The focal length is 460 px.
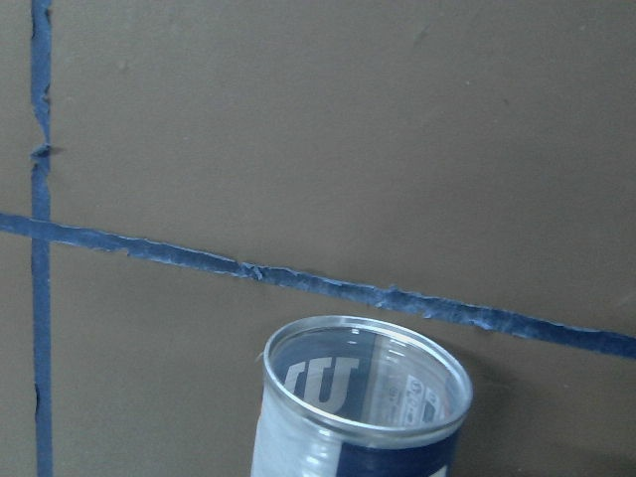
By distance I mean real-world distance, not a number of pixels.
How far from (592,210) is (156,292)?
7.57 inches

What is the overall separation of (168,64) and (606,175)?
0.182 meters

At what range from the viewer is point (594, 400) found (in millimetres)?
195

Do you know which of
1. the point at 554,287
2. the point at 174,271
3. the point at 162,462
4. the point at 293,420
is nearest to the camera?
the point at 293,420

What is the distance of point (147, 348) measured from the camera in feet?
0.750

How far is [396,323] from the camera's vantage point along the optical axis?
203mm

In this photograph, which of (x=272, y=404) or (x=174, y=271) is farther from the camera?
(x=174, y=271)

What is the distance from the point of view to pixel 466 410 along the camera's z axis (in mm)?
168

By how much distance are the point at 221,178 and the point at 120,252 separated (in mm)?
63

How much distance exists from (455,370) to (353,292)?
52 millimetres

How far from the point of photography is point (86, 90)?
20.4cm

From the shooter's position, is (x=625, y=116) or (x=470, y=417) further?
(x=470, y=417)

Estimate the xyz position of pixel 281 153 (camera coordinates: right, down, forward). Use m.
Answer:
(-0.015, -0.037, 0.195)

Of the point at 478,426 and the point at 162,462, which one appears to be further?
the point at 162,462

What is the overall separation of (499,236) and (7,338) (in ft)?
0.819

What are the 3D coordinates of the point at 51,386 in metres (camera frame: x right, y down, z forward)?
(-0.142, 0.078, 0.245)

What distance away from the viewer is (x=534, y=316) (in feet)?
0.630

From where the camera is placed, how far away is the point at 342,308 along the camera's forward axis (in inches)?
8.11

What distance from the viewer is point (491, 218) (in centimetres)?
18.6

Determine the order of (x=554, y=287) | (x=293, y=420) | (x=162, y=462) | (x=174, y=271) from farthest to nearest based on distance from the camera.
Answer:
(x=162, y=462) → (x=174, y=271) → (x=554, y=287) → (x=293, y=420)

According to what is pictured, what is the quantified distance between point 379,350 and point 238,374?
2.77 inches

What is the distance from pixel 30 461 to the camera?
0.259 meters

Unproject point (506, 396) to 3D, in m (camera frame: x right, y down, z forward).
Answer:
(0.082, 0.068, 0.201)
